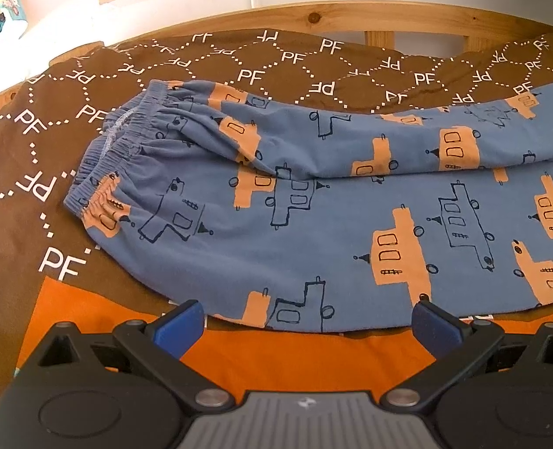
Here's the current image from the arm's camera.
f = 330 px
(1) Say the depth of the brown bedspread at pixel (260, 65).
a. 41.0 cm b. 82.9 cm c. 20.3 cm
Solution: a. 41.0 cm
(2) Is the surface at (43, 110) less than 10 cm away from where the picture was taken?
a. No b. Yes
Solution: a. No
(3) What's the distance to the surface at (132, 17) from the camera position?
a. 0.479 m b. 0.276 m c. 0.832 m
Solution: a. 0.479 m
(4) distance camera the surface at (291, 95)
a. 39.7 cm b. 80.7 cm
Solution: a. 39.7 cm
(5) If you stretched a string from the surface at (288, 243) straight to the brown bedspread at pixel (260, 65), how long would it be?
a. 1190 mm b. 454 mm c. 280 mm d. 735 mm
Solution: c. 280 mm
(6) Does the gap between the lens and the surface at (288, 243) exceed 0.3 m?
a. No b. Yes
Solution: a. No
